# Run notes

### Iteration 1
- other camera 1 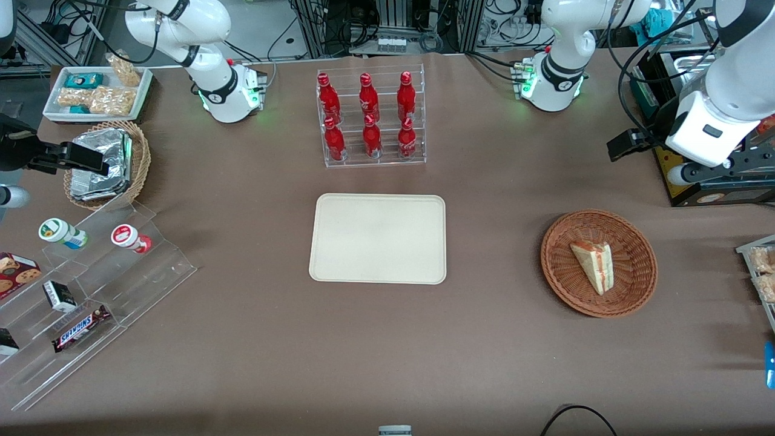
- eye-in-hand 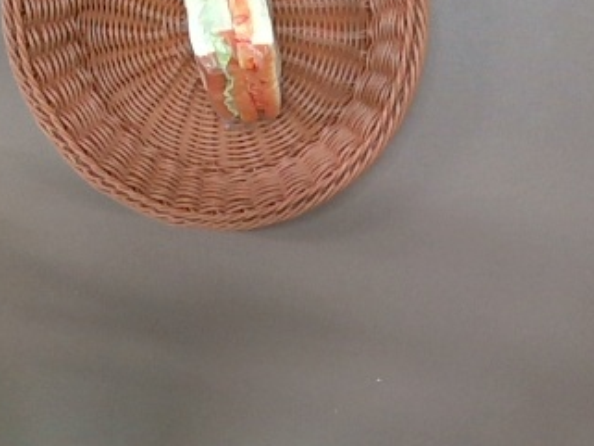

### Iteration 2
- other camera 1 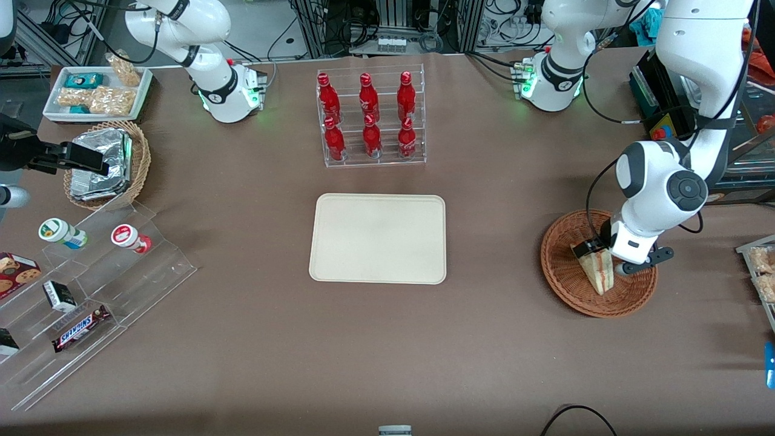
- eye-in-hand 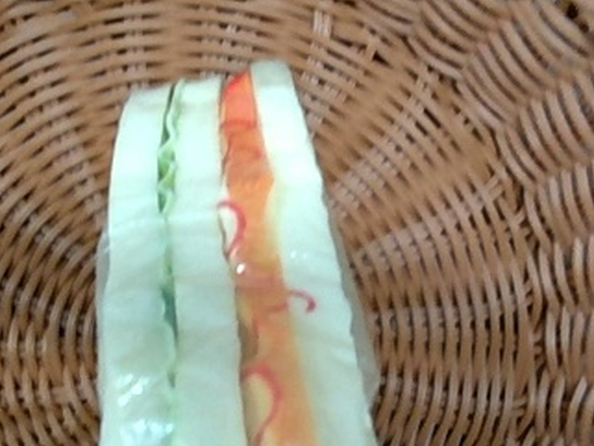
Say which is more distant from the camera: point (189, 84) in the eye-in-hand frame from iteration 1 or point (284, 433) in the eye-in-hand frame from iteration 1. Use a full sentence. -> Between point (189, 84) in the eye-in-hand frame from iteration 1 and point (284, 433) in the eye-in-hand frame from iteration 1, the object deeper in the scene is point (284, 433) in the eye-in-hand frame from iteration 1.
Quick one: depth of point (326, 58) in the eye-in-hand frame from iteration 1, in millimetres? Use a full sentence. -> In camera coordinates, point (326, 58) in the eye-in-hand frame from iteration 1 has a depth of 547 millimetres.
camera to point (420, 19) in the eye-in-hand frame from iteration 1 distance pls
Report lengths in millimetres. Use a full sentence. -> The estimated depth of point (420, 19) in the eye-in-hand frame from iteration 1 from the camera is 495 millimetres.
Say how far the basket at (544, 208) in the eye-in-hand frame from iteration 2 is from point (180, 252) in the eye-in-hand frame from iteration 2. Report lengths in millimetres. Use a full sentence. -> The distance from the basket at (544, 208) in the eye-in-hand frame from iteration 2 to point (180, 252) in the eye-in-hand frame from iteration 2 is 117 millimetres.
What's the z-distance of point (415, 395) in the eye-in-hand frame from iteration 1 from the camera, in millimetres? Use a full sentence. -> Point (415, 395) in the eye-in-hand frame from iteration 1 appears at a camera distance of 625 millimetres.
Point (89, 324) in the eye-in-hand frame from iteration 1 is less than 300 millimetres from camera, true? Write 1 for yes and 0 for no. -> 0
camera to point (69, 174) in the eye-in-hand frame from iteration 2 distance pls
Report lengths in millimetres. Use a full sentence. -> From the lens, point (69, 174) in the eye-in-hand frame from iteration 2 is about 216 millimetres away.
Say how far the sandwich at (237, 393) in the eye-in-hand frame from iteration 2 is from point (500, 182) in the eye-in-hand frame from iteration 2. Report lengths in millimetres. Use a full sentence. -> The sandwich at (237, 393) in the eye-in-hand frame from iteration 2 and point (500, 182) in the eye-in-hand frame from iteration 2 sit about 124 millimetres from each other.
